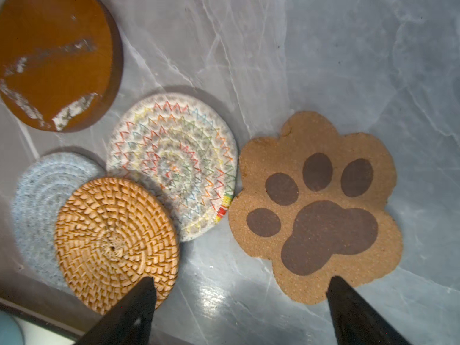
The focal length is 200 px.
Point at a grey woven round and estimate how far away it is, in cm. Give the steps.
Location: (39, 191)
Edge pixels: (33, 270), (69, 151)
Span in pixels = √((69 - 33)² + (270 - 151)²) = 124 px
True span ≈ 10.6 cm
Depth = focal length · true span / span in pixels = 200 · 10.6 / 124 = 17.1 cm
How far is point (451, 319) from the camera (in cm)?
13.9
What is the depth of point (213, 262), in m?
0.161
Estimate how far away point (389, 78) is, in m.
0.134
